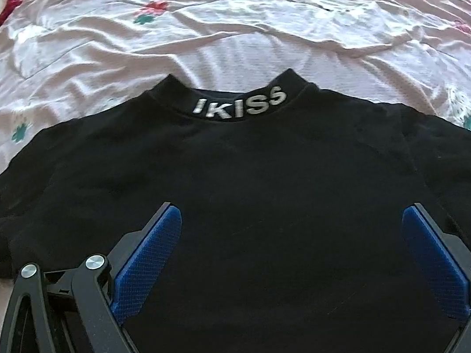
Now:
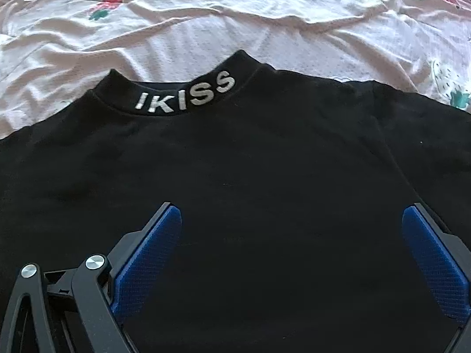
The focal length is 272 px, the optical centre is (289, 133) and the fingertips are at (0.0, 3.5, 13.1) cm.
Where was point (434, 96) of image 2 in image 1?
[450, 119]
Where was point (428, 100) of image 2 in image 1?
[445, 123]
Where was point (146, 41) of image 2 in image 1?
[197, 51]
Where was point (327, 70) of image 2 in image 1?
[361, 91]
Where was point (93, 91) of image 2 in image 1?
[150, 93]
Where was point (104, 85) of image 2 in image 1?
[162, 89]
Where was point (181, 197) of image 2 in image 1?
[231, 193]
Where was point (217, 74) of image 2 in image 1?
[271, 89]
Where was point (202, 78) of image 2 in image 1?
[258, 91]
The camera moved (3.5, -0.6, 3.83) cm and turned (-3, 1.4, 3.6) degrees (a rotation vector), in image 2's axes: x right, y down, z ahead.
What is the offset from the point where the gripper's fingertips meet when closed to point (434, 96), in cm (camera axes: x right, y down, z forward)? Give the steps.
Same point in image 1: (450, 119)
Lens distortion: too large to triangulate
Depth by eye ≈ 25.4 cm
Right of the camera ≈ 15.3 cm
Down from the camera ≈ -3.8 cm
Offset = (right, down, depth) - fingertips = (15.3, -3.8, 25.4) - (0.0, 3.5, 13.1) = (15.3, -7.3, 12.3) cm
Between the fingers? no
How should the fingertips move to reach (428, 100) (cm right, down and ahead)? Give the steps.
Same point in image 1: (445, 123)
Lens distortion: too large to triangulate
Depth by eye ≈ 24.4 cm
Right of the camera ≈ 13.8 cm
Down from the camera ≈ -3.2 cm
Offset = (right, down, depth) - fingertips = (13.8, -3.2, 24.4) - (0.0, 3.5, 13.1) = (13.8, -6.7, 11.3) cm
Between the fingers? no
